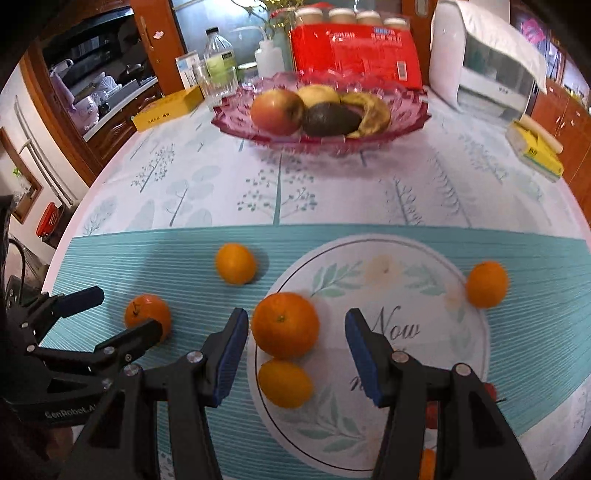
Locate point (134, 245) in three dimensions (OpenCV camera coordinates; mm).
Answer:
(-200, -10, 227)

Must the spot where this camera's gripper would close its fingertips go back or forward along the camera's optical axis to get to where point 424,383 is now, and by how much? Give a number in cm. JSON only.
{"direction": "back", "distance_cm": 7.6}

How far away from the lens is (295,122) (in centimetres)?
24.5

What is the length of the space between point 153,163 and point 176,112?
0.675 ft

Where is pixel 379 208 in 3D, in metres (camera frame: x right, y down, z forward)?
(0.084, -0.046, 0.213)

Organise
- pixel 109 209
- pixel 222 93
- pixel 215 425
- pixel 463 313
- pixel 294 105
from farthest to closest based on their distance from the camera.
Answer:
pixel 222 93
pixel 109 209
pixel 294 105
pixel 463 313
pixel 215 425

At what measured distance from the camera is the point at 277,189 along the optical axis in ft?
0.79

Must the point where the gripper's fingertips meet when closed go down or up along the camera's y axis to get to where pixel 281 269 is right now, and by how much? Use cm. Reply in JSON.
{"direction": "up", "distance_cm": 2.3}

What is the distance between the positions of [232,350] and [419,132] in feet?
1.25

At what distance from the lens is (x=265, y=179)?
0.825 feet

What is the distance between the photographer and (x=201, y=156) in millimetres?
301

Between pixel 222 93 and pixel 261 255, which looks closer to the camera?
pixel 261 255

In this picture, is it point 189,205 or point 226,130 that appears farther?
point 189,205

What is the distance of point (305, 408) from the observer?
5.26 inches

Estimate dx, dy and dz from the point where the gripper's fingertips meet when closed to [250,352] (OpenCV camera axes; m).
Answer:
(-0.036, 0.039, 0.029)

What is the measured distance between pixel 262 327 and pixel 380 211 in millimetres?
156

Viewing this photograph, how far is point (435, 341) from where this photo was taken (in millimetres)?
144

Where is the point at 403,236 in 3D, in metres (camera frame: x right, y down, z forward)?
(0.100, -0.017, 0.195)

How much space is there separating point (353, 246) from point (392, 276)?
4.3 cm

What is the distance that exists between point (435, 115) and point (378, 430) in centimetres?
49.6

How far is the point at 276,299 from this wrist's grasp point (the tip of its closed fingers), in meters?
0.02

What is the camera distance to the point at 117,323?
0.584 ft

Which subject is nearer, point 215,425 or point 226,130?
point 215,425

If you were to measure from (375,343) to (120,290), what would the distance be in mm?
260

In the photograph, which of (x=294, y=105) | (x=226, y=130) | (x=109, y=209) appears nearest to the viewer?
(x=226, y=130)

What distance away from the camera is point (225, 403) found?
0.14m

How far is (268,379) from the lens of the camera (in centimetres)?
12.5
